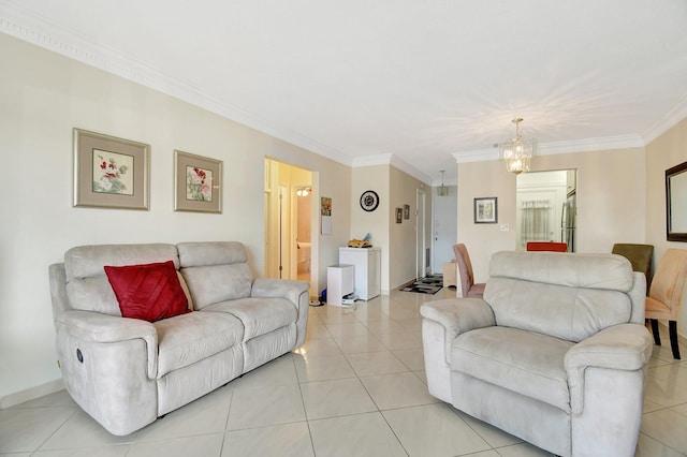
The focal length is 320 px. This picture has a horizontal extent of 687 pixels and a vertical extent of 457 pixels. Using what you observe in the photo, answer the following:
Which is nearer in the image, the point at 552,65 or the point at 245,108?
the point at 552,65

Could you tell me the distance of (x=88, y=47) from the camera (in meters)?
2.27

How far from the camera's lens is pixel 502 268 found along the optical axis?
7.97 feet

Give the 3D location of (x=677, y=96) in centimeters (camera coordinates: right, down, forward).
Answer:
(320, -127, 303)

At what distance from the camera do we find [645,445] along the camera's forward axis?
1670 mm

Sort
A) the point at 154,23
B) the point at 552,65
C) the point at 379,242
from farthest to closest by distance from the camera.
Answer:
the point at 379,242
the point at 552,65
the point at 154,23

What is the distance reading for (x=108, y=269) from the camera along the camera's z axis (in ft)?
6.95

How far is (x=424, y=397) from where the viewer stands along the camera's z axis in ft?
7.02

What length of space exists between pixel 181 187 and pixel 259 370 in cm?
177

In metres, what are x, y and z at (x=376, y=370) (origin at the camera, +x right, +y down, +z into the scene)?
(0.26, 1.15, 2.56)

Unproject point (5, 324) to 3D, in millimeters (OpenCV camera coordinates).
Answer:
(-2090, 595, 1963)

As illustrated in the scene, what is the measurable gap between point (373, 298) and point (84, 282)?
3.91 metres

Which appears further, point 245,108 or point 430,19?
point 245,108

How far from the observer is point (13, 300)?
1.99m

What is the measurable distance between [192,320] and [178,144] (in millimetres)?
1678

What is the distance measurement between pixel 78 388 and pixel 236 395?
89 centimetres

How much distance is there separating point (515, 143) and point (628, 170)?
7.03 ft

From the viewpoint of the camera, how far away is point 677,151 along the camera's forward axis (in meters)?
3.44

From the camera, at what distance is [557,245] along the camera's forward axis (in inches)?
157

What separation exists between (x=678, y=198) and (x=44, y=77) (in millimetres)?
5762

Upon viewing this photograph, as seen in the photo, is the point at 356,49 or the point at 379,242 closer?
the point at 356,49

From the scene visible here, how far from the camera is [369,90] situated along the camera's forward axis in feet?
9.70

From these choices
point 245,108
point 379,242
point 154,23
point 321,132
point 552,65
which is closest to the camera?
point 154,23
